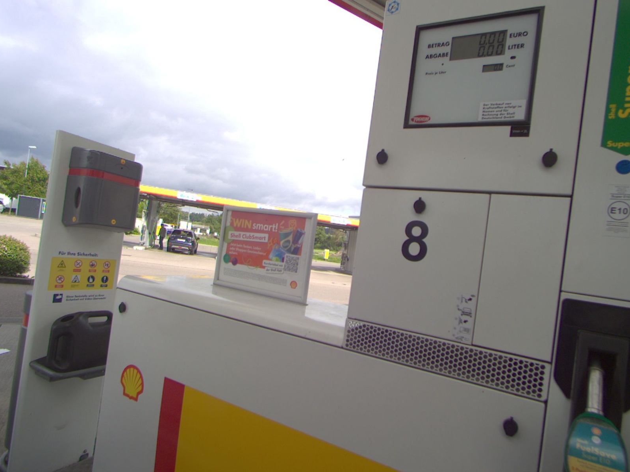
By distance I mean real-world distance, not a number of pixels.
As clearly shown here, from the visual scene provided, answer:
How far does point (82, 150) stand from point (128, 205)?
1.19 feet

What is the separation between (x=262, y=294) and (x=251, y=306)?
3650 millimetres

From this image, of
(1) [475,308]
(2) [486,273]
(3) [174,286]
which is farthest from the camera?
(2) [486,273]

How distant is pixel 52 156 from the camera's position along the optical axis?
192 cm

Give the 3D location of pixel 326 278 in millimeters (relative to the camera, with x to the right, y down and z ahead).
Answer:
(698, 2397, 22761)

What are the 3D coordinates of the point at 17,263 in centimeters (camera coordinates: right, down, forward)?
(-621, 56, 810)

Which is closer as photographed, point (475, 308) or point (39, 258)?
point (39, 258)

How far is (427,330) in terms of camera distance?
369 inches

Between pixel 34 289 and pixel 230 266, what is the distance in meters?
13.6

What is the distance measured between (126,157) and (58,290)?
7.06 metres

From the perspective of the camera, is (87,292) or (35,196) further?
(35,196)

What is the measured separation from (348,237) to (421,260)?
321 inches

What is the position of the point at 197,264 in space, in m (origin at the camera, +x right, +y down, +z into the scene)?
(-6.06, 1.41, 20.07)

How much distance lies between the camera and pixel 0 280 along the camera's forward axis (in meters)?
7.69

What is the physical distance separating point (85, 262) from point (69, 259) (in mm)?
671

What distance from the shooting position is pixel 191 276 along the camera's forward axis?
14.7 meters

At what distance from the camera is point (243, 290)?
13.2 meters

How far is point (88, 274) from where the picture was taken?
11.6 metres

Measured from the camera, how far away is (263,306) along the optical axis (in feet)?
30.0

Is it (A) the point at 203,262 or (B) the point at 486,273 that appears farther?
(B) the point at 486,273

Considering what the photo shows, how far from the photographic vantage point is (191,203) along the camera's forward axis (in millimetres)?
26511

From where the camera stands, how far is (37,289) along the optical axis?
7.57 m

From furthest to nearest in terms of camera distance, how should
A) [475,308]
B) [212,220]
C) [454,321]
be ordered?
[475,308], [454,321], [212,220]
